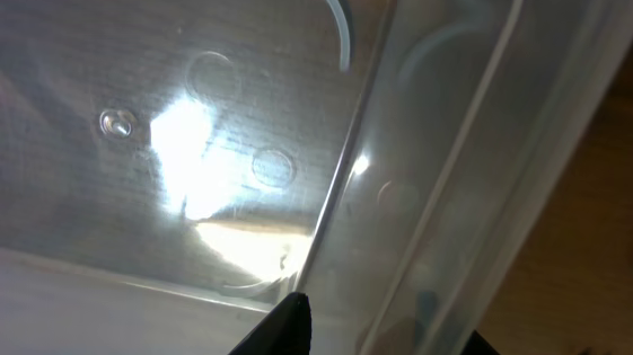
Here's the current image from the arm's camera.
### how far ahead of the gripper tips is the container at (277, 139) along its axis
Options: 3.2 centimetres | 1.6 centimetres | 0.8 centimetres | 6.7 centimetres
6.7 centimetres

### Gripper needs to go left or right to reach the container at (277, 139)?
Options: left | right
left

